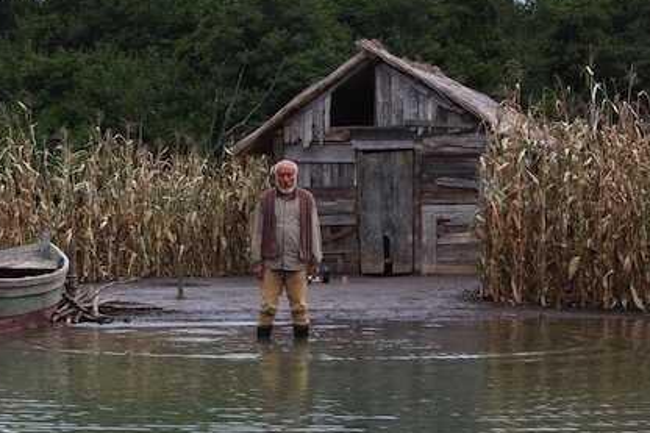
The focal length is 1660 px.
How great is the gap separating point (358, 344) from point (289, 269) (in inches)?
37.7

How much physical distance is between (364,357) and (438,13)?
26744mm

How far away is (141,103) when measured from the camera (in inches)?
1450

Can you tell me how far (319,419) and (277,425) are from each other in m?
0.40

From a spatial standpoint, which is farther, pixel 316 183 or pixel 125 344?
pixel 316 183

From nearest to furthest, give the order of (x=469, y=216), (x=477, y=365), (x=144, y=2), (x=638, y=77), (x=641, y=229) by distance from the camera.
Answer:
1. (x=477, y=365)
2. (x=641, y=229)
3. (x=469, y=216)
4. (x=638, y=77)
5. (x=144, y=2)

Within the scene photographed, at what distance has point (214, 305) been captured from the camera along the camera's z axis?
19.7 m

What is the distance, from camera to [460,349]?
1510 cm

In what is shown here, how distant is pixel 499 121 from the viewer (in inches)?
807

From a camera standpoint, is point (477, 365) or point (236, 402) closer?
point (236, 402)

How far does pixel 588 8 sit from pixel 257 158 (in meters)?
11.6

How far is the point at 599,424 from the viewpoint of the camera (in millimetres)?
10414

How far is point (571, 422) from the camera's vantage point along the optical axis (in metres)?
10.5

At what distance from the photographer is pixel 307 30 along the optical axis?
118 ft

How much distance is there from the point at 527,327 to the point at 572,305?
211 centimetres

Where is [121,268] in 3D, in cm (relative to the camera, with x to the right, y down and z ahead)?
(-293, 74, 2370)

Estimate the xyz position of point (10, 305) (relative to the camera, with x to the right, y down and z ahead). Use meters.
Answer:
(-3.21, 0.91, 16.79)

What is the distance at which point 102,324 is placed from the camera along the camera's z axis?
1777 centimetres

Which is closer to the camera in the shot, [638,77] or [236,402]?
[236,402]

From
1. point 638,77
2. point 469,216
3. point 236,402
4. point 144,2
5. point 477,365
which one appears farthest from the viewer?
point 144,2

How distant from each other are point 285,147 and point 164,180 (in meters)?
2.23

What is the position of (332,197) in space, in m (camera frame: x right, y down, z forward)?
(0.11, -0.29, 26.00)

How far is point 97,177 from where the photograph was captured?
24122 mm
